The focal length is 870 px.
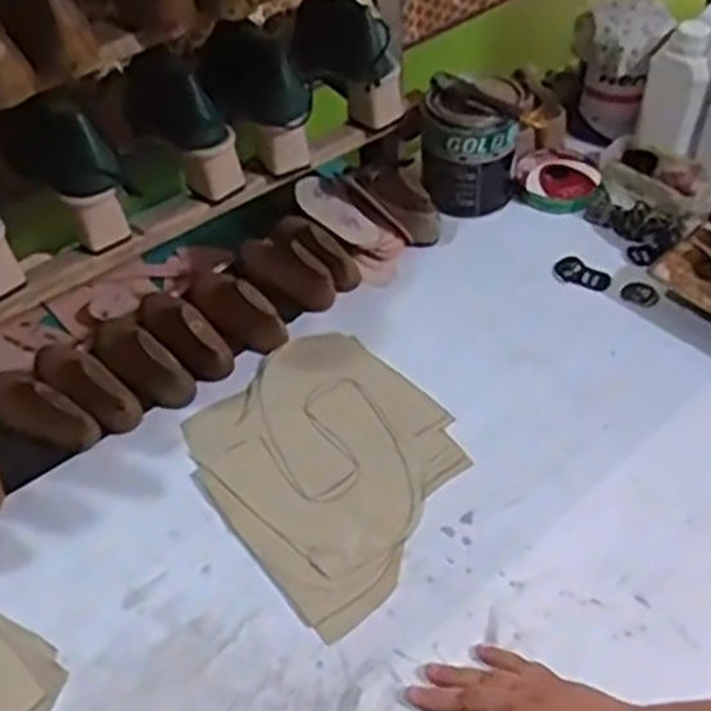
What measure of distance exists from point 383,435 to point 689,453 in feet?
0.919

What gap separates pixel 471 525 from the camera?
2.454ft

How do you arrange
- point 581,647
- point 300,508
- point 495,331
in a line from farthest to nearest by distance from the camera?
point 495,331
point 300,508
point 581,647

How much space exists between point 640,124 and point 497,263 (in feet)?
0.922

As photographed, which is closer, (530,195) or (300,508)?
(300,508)

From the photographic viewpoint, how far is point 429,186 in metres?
1.006

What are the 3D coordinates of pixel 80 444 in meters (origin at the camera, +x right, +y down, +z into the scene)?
(-0.250, 0.081, 0.799)

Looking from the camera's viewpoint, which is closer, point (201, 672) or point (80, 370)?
point (201, 672)

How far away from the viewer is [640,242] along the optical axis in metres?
0.963

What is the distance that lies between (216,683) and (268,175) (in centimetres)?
50.5

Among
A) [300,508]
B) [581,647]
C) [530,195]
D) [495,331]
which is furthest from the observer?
[530,195]

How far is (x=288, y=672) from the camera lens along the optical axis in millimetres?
674

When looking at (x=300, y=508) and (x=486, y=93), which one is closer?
(x=300, y=508)

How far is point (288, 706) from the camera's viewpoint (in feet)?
2.150

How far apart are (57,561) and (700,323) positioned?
0.652 metres

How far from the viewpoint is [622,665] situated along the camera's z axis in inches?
26.08

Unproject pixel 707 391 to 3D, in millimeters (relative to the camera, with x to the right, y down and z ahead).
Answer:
(340, 34, 835)

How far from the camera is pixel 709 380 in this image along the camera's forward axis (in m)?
0.842

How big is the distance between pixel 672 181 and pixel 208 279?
542 millimetres

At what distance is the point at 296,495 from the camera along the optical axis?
0.773m

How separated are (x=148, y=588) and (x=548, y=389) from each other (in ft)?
1.373

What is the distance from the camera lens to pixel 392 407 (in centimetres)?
83.2

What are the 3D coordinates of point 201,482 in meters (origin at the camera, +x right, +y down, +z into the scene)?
(-0.139, 0.115, 0.790)
